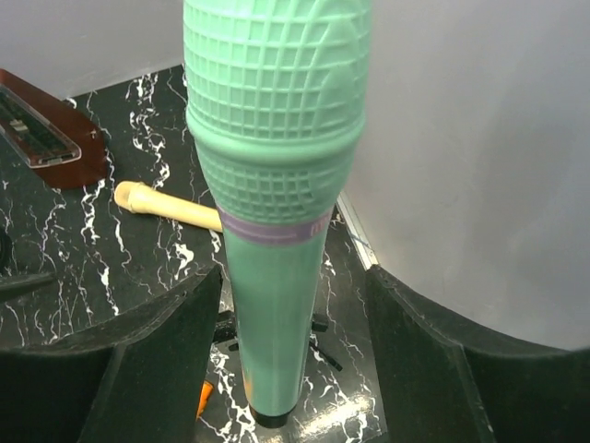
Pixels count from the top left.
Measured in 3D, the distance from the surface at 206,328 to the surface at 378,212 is forty-one centimetres.
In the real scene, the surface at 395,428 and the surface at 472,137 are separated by twenty-four centimetres, point to point.
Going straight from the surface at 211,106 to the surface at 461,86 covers twenty-five centimetres.
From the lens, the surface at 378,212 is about fifty-one centimetres away.
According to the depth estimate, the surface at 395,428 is ten centimetres from the camera.
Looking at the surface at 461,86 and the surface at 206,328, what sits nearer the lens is the surface at 206,328.
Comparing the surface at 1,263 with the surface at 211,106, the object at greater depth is the surface at 1,263.
